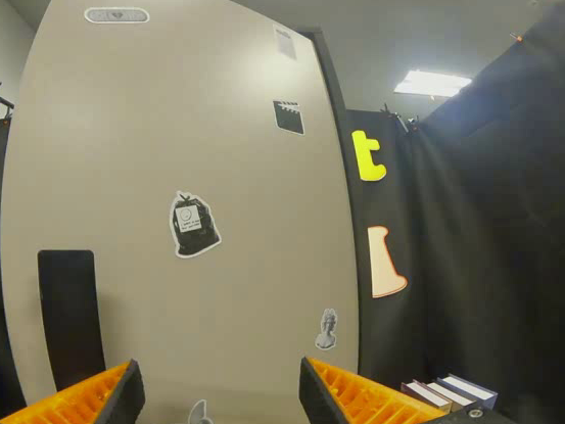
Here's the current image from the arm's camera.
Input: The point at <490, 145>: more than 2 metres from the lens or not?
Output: No
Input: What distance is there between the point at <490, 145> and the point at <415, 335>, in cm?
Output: Looks like 77.9 centimetres.
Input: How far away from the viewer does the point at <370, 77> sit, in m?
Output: About 2.868 metres.
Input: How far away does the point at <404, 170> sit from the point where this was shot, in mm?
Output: Estimated at 1325 millimetres.
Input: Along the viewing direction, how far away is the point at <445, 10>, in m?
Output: It's 1.855 metres away.
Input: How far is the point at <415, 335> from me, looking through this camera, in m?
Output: Its depth is about 1.036 metres.
